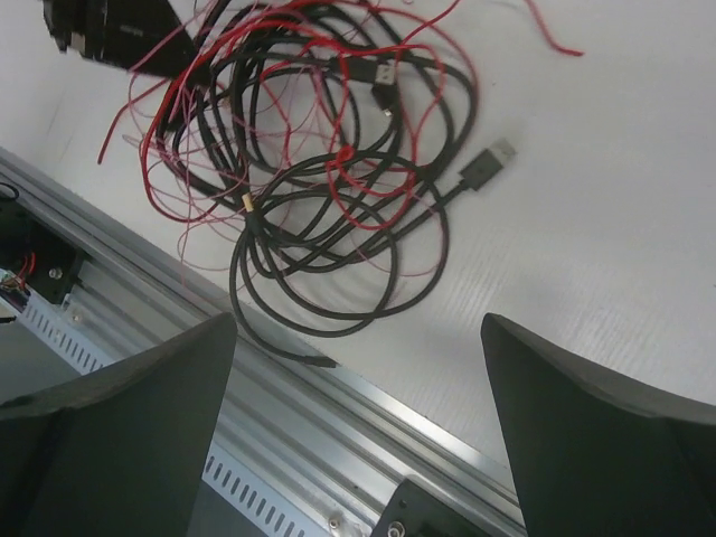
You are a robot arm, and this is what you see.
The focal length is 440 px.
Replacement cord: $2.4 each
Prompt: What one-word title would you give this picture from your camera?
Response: Tangle

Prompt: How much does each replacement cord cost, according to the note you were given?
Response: $2.4

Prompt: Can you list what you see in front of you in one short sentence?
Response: I see tangled black cables and thin red wires on a white surface, with a metal rail along its edge and two dark gripper fingers.

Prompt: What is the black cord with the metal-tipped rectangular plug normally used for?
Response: charging or data transfer

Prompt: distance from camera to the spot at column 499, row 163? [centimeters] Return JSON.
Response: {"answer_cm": 32.7}

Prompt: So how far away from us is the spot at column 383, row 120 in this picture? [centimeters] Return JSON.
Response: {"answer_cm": 37.1}

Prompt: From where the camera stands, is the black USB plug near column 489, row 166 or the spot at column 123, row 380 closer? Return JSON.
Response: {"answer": "spot at column 123, row 380"}

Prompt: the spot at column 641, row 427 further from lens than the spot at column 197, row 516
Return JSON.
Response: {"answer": false}

